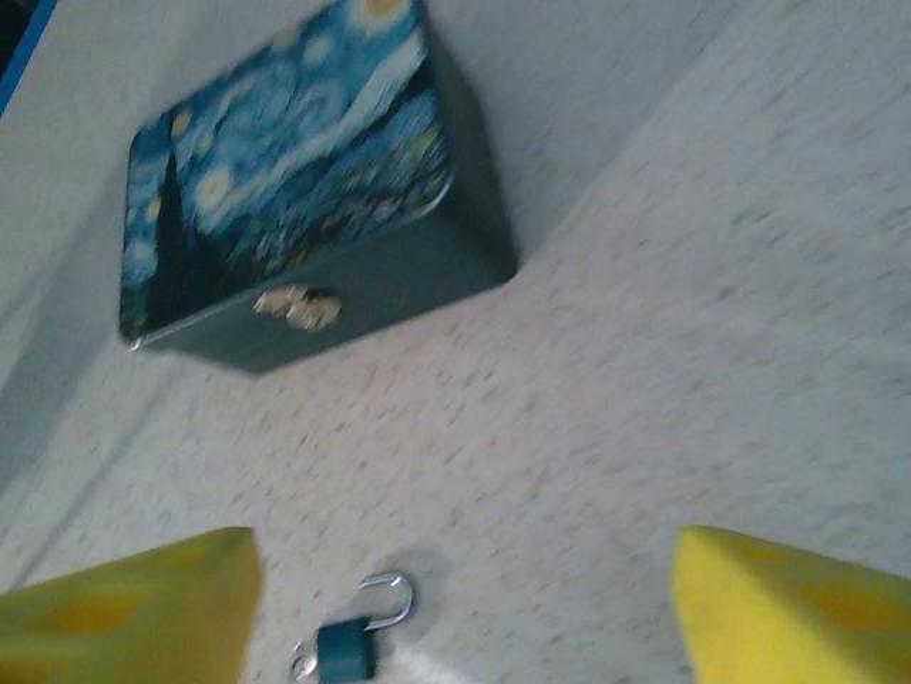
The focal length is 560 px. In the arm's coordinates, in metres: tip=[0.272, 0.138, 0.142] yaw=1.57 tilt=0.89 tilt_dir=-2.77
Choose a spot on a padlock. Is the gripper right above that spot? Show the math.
Padlock: pixel (346, 651)
Going straight down, the gripper lands at: (611, 552)
Offset right in the picture: about -0.110 m
Offset up in the picture: about -0.038 m
Picture right, in the arm's axes = (cos(yaw), sin(yaw)) = (cos(1.57), sin(1.57)) = (0.001, 1.000)
Picture up, in the arm's axes = (-sin(yaw), cos(yaw)) = (-1.000, 0.001)
Move = offset right * picture right + offset up * picture up = -0.110 * (0.001, 1.000) + (-0.038) * (-1.000, 0.001) = (0.038, -0.110) m
Target = tip + move = (0.272, 0.138) + (0.038, -0.110) = (0.310, 0.028) m
Length of the move = sqrt(0.038^2 + (-0.110)^2) = 0.116 m
Lined up (within 0.02 m)? 0.116 >= 0.02, so no
